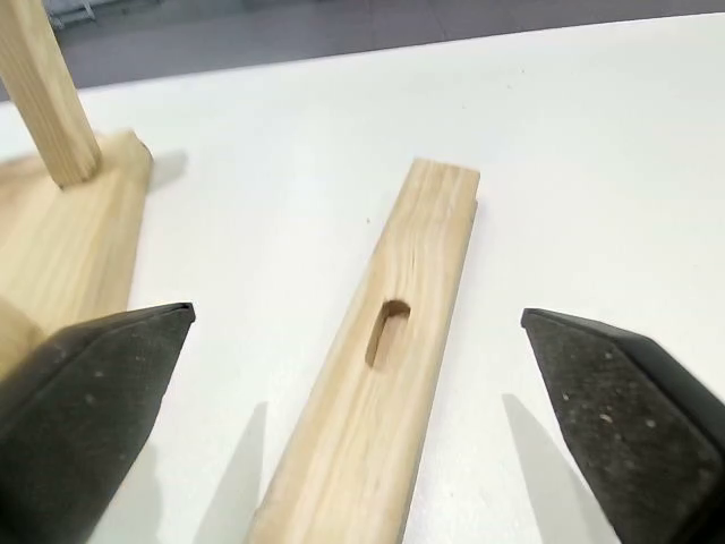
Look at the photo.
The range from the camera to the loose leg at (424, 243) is 14.5 cm.
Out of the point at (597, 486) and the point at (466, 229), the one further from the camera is the point at (466, 229).
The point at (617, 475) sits 6.4 cm from the camera.
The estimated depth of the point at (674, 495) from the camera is 5.3 cm.
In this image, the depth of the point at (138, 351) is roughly 7.7 cm.
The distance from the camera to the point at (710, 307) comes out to 13.8 cm.
